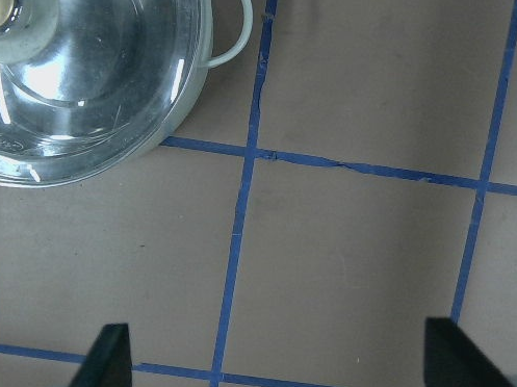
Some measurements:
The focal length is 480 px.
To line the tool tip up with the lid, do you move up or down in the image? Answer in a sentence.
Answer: Camera frame says up.
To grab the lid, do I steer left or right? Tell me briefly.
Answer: Left, I think.
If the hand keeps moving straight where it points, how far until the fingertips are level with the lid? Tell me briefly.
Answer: Estimated 14.9 cm.
